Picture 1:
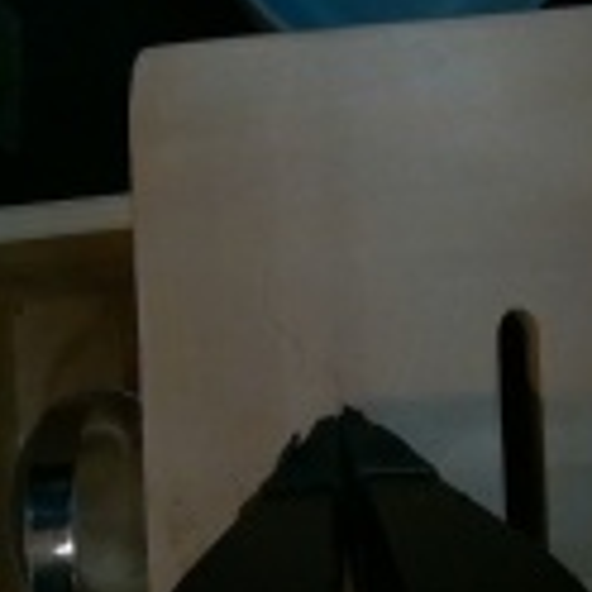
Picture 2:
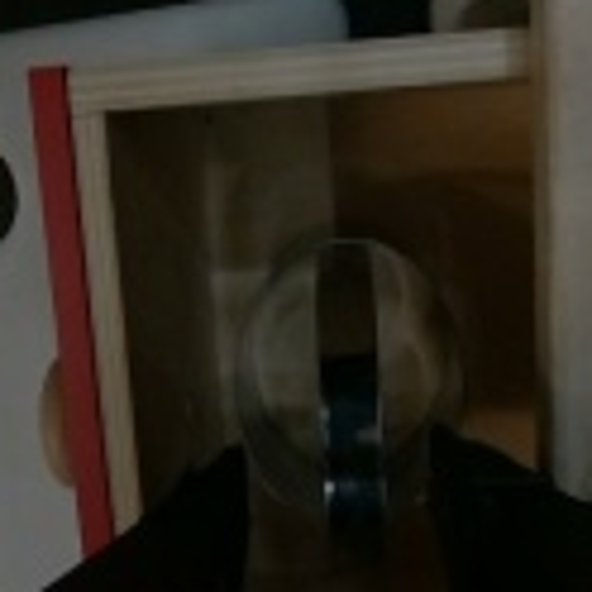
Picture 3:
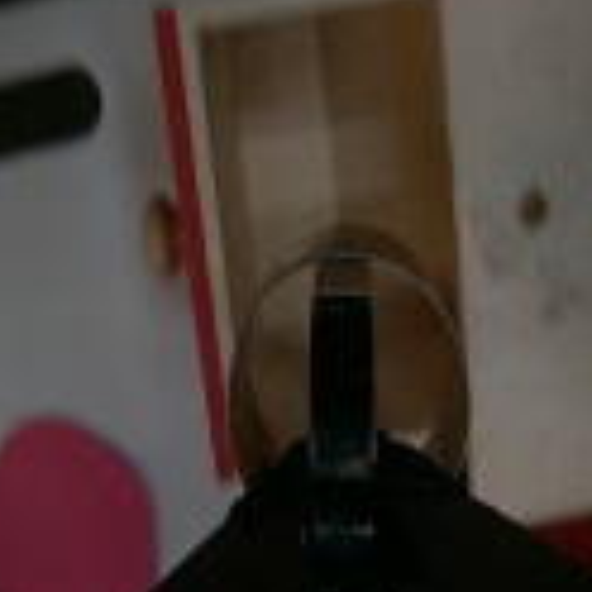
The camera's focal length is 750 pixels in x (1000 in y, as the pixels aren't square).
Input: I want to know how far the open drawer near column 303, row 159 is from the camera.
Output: 11.9 in
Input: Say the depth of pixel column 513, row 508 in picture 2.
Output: 4.1 in
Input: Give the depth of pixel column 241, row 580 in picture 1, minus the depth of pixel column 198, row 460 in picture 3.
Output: -9.8 in
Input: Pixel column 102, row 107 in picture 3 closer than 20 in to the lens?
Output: yes
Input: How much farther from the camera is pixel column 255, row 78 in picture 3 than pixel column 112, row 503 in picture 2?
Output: 6.8 in
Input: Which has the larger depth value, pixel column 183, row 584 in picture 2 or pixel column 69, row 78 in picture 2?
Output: pixel column 69, row 78 in picture 2
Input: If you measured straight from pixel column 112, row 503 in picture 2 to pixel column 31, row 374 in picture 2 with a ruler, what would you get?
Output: 4.1 in
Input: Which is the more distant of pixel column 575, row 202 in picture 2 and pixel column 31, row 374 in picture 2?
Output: pixel column 31, row 374 in picture 2
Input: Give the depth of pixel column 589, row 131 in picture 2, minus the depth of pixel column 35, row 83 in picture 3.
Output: -7.7 in
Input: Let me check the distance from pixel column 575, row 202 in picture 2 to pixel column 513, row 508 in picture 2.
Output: 1.4 in
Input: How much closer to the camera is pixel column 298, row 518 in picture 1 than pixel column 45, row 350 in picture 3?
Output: 8.8 in
